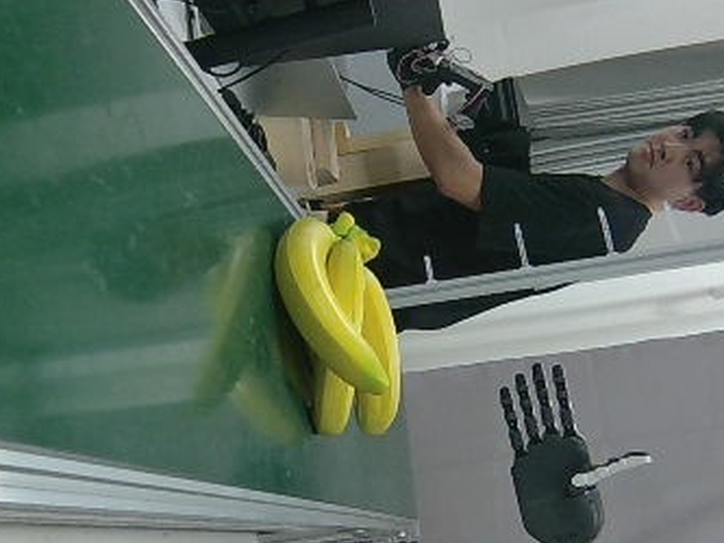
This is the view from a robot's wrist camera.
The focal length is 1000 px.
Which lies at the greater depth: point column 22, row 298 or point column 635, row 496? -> Point column 635, row 496.
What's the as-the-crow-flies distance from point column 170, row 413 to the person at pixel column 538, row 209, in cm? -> About 151.7 cm, straight-line.
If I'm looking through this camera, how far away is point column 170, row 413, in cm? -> The depth is 49.0 cm.
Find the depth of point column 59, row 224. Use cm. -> Point column 59, row 224 sits about 39.0 cm away.
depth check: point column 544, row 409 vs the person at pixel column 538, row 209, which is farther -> The person at pixel column 538, row 209 sits farther back.
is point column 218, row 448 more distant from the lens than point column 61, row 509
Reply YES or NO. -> YES.
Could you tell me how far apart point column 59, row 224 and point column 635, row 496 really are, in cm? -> About 147.6 cm.
